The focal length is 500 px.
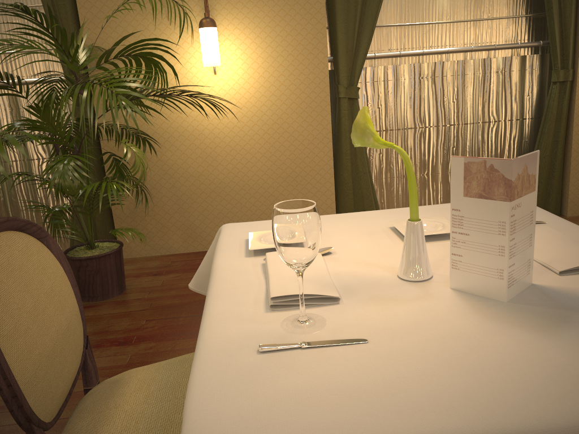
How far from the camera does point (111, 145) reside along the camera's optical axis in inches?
140

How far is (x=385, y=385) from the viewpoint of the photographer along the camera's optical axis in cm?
72

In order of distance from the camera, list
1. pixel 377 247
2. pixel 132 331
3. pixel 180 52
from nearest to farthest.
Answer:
pixel 377 247 → pixel 132 331 → pixel 180 52

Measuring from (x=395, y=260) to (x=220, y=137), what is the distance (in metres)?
2.60

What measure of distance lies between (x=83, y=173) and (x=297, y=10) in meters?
1.81

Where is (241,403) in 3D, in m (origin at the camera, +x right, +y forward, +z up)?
(-0.07, 0.71, -0.26)

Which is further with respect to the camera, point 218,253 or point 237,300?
point 218,253

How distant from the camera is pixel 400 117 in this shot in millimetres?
3843

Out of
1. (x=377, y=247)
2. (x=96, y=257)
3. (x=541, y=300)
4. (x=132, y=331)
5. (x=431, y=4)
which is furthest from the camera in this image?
(x=431, y=4)

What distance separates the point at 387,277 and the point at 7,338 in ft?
2.54

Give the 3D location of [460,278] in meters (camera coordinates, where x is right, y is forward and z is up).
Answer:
(0.34, 1.01, -0.12)

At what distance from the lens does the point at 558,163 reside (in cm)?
388

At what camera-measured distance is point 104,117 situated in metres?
2.34

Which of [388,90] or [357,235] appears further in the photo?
[388,90]

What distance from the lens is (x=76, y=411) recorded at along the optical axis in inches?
46.7

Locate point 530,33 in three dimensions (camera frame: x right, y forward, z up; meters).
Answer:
(1.83, 3.81, 1.40)

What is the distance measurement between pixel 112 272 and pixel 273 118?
1522 millimetres

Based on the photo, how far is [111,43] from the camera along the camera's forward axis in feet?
11.1

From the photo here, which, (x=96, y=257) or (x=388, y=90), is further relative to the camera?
(x=388, y=90)

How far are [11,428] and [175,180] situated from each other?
2.06 m

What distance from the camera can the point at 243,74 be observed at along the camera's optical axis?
3.50 m

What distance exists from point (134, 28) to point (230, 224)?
7.64 feet

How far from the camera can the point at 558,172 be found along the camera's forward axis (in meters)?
3.90
